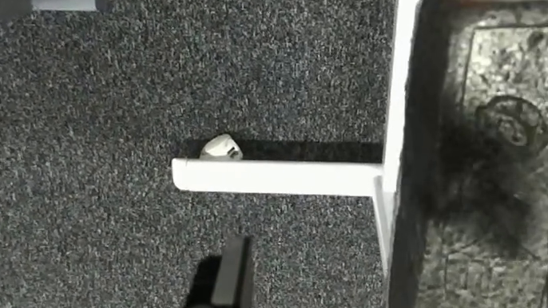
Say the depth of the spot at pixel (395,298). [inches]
7.4 inches
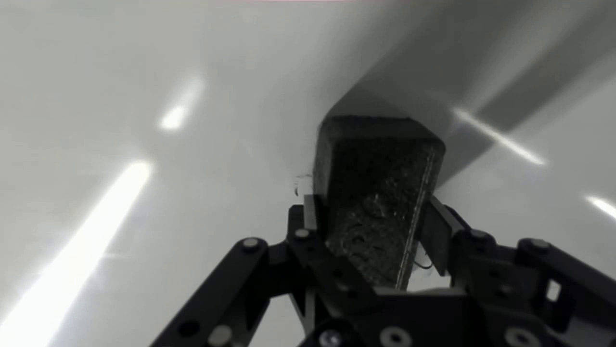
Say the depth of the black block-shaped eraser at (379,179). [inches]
5.6 inches
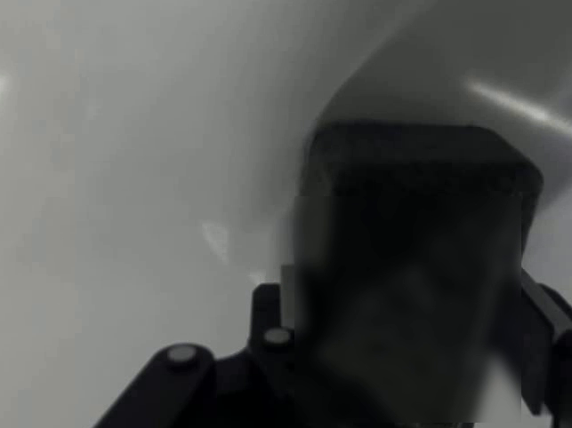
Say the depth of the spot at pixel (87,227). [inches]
7.4 inches
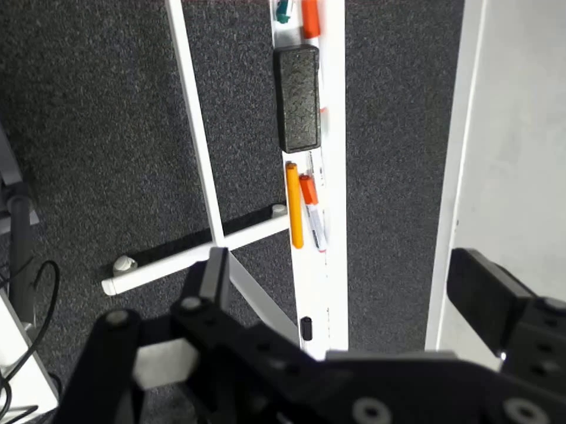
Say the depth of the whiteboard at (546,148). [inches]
12.6 inches
